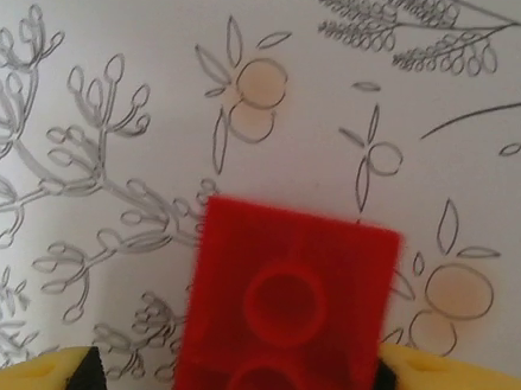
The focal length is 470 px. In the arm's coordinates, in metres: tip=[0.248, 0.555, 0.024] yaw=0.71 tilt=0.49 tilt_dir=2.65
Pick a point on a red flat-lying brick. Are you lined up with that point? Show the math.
Red flat-lying brick: pixel (281, 321)
Spot straight below the gripper: (231, 366)
Gap right in the image: about 0.011 m
Gap up in the image: about 0.013 m
Image right, in the arm's axes = (cos(yaw), sin(yaw)) = (cos(0.71), sin(0.71)) = (0.758, 0.652)
Image up, in the arm's axes = (-sin(yaw), cos(yaw)) = (-0.652, 0.758)
Move = gap right * image right + gap up * image up = 0.011 * (0.758, 0.652) + 0.013 * (-0.652, 0.758) = (0.000, 0.017) m
New position = tip + move = (0.248, 0.555) + (0.000, 0.017) = (0.248, 0.572) m
Length of the move = sqrt(0.000^2 + 0.017^2) = 0.017 m
Lined up (within 0.02 m)? 0.017 < 0.02, so yes
